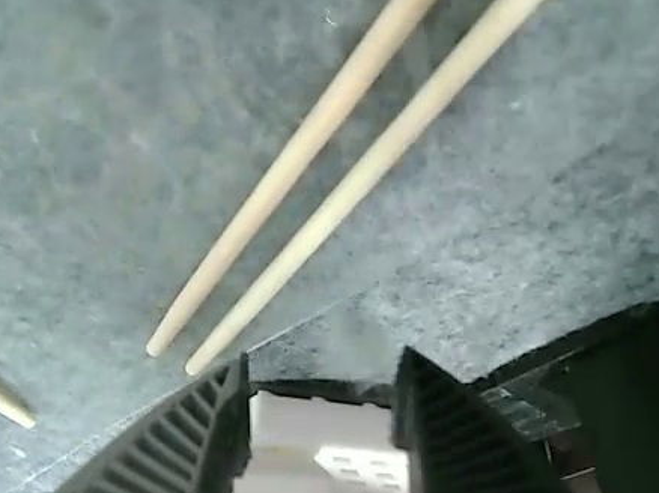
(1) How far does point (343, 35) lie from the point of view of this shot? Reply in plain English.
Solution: Point (343, 35) is at a depth of 4.7 in.
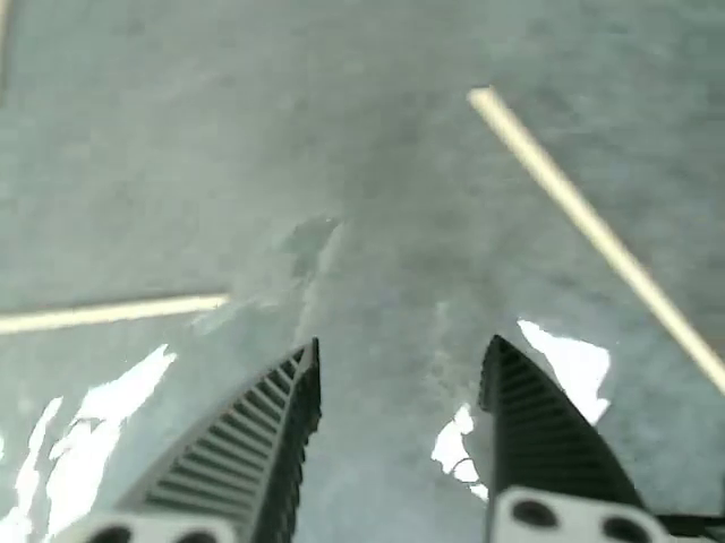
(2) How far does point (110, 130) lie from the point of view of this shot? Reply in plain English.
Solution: Point (110, 130) is at a depth of 8.6 in.
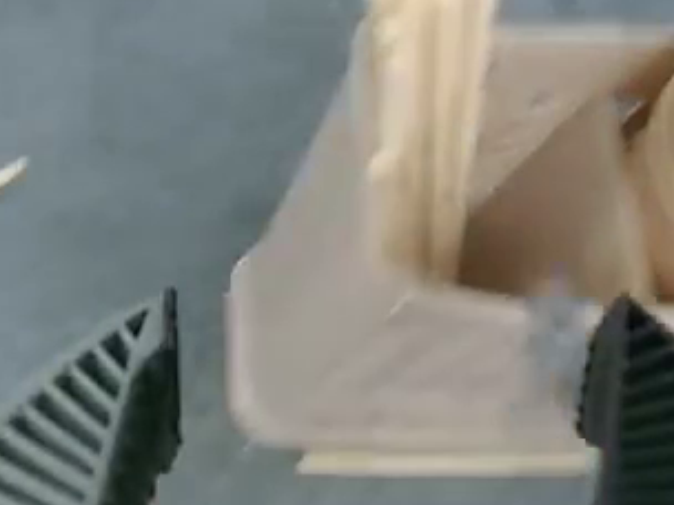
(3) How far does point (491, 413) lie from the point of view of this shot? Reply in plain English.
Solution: Point (491, 413) is at a depth of 11.8 in.
